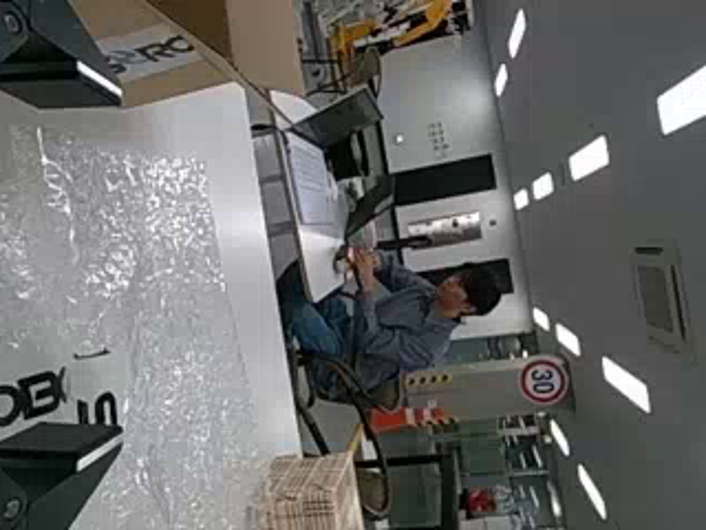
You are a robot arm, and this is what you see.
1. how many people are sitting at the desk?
Just one
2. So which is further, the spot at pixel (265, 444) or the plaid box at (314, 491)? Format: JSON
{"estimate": "spot at pixel (265, 444)"}
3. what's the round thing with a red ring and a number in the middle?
It's a speed limit sign showing 30.
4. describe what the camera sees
A sideways view of an office or lab where a person sits working at a desk with laptops, with a white table covered in clear plastic wrap up close.
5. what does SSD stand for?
Solid-state drive
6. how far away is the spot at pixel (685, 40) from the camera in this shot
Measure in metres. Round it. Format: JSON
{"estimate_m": 3.0}
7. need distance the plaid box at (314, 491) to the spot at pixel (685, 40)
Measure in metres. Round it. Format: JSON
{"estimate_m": 3.7}
